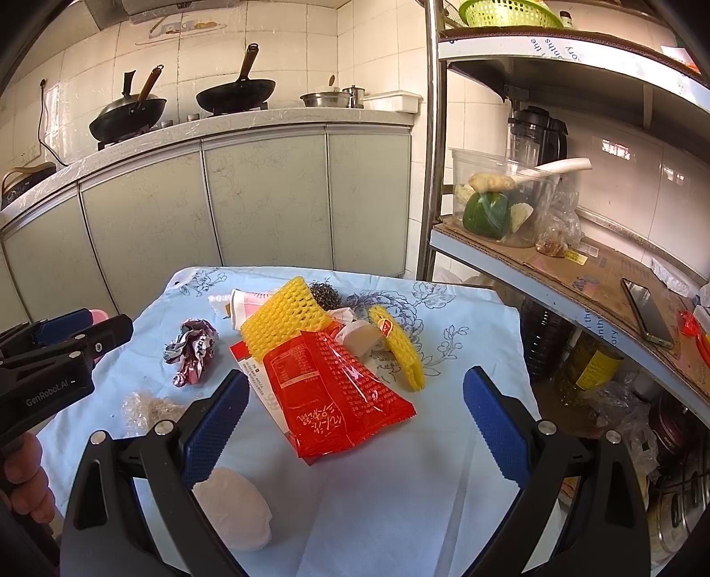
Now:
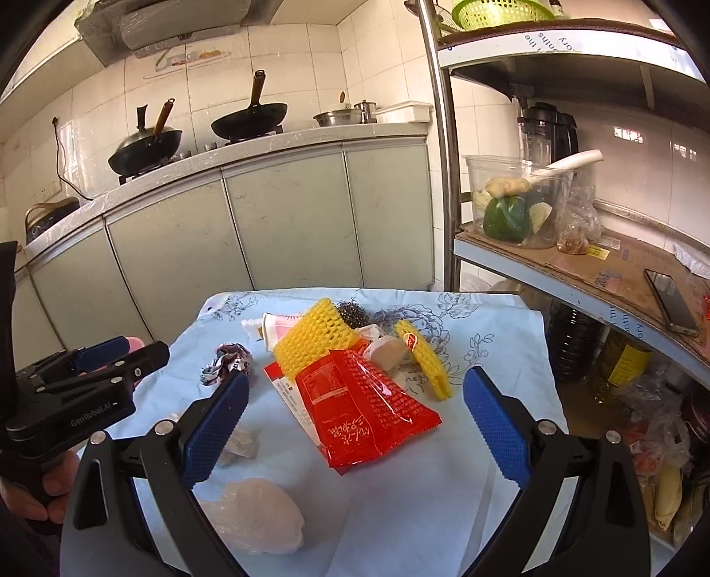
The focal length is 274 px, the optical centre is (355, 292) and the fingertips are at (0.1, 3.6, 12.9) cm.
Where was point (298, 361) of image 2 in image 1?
[266, 342]
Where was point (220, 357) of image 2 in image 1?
[184, 334]
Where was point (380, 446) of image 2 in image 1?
[352, 436]
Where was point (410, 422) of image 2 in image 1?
[383, 412]
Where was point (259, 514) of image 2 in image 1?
[224, 507]
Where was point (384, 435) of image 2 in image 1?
[356, 424]
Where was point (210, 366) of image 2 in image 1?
[174, 343]
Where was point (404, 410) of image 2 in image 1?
[378, 399]
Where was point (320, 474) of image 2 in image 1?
[288, 464]
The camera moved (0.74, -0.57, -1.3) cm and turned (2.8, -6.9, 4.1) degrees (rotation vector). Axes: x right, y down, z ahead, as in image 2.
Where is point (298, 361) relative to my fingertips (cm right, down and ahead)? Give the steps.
Match in image 1: (266, 342)
Lens distortion: small
Corrected for the turn = (266, 342) rotated by (-2.8, 6.9, -4.1) degrees = (305, 359)
Parallax in x = 305 − 298 = 7 px, too small to triangulate
Depth ≈ 24.9 cm
Right of the camera ≈ -5.4 cm
Down from the camera ≈ 6.5 cm
Offset = (right, down, depth) − fingertips = (-5.4, 6.5, 24.9) − (0.1, 3.6, 12.9) = (-5.5, 2.9, 12.0) cm
Would closing now pinch that exact spot? no
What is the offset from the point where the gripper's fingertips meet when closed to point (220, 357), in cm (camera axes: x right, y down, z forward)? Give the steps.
Match in image 1: (184, 334)
Lens distortion: too large to triangulate
Depth ≈ 26.4 cm
Right of the camera ≈ -14.6 cm
Down from the camera ≈ 7.0 cm
Offset = (right, down, depth) − fingertips = (-14.6, 7.0, 26.4) − (0.1, 3.6, 12.9) = (-14.7, 3.4, 13.5) cm
Would closing now pinch that exact spot? no
